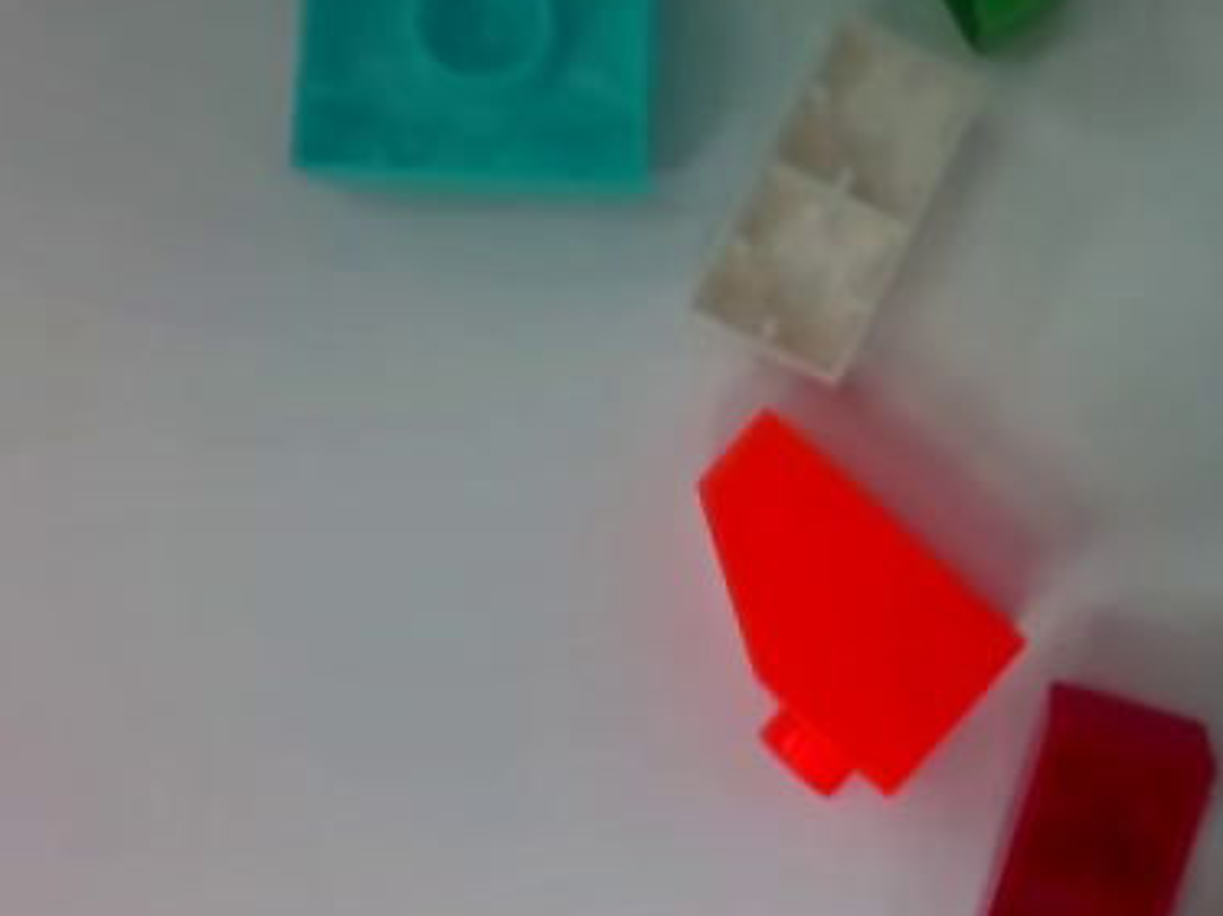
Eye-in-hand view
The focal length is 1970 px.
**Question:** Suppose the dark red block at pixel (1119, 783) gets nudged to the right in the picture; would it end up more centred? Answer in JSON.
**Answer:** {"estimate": "no"}

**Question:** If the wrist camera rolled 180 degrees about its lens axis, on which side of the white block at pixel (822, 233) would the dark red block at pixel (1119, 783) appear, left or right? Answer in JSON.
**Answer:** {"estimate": "left"}

